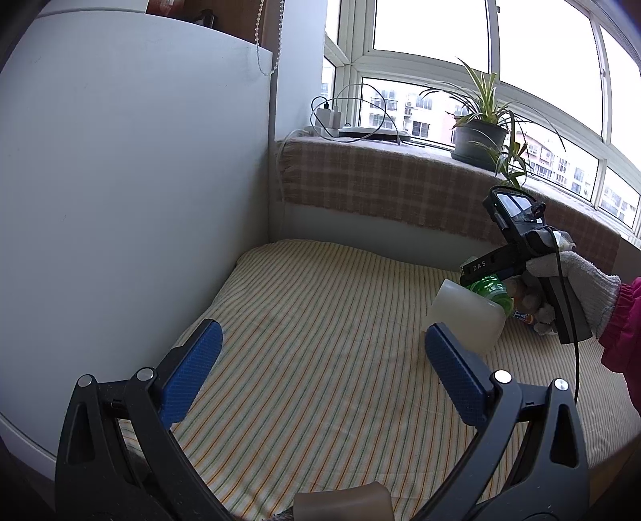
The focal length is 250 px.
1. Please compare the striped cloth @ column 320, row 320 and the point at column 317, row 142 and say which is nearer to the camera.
striped cloth @ column 320, row 320
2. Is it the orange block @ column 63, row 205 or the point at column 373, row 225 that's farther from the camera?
not in frame
